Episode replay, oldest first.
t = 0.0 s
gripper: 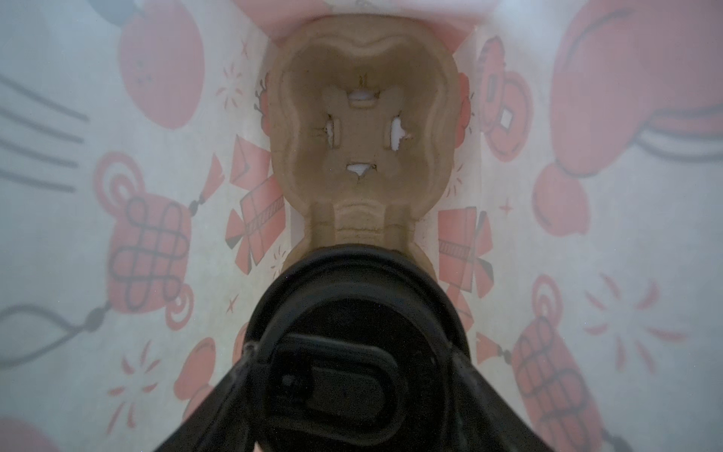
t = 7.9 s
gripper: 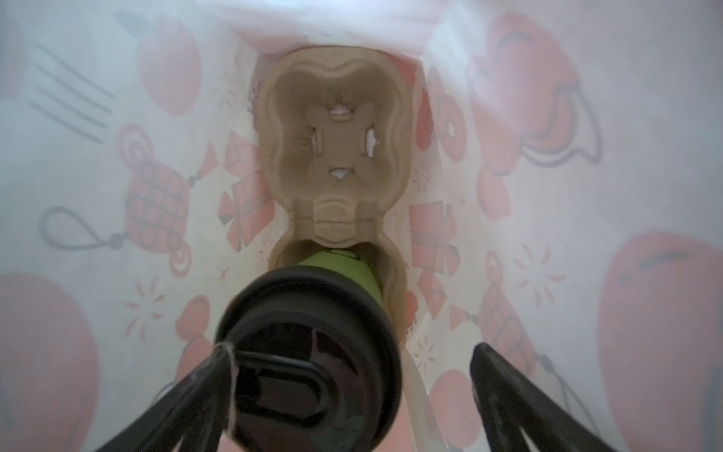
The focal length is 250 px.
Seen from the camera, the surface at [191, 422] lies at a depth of 73 millimetres.
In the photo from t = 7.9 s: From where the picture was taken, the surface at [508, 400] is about 75 millimetres away.
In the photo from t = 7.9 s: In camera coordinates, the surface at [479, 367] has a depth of 90 millimetres.
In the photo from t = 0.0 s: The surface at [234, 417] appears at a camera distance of 62 millimetres.
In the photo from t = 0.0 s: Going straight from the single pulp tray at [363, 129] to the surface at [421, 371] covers 120 millimetres.
